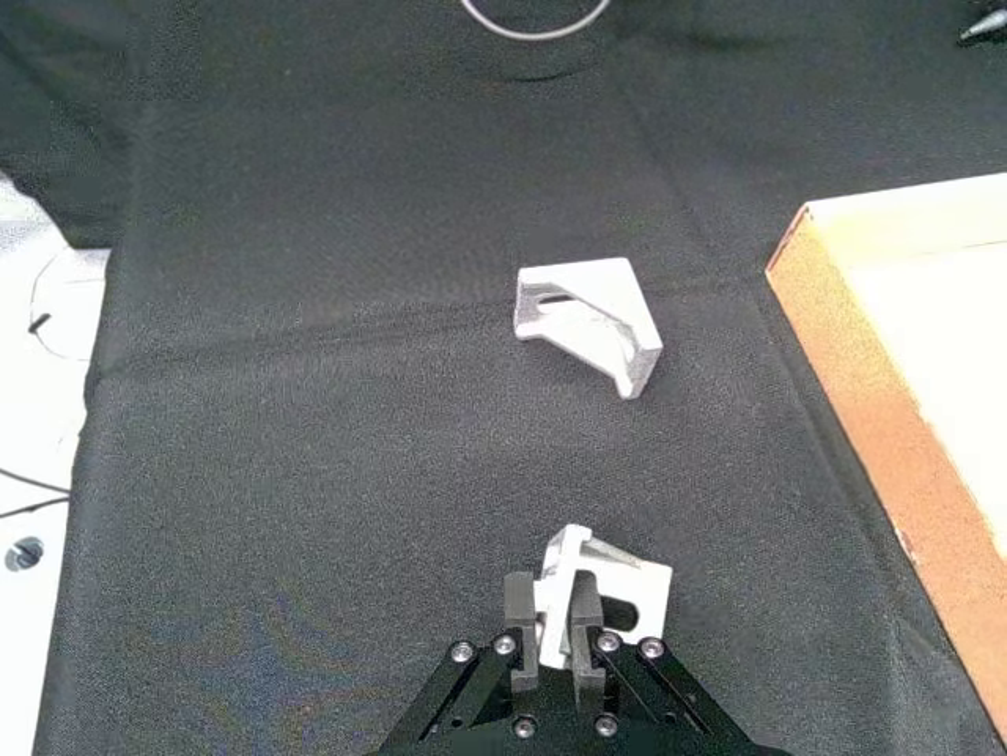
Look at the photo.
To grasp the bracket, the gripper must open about 54 millimeters.
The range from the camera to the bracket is 231 millimeters.
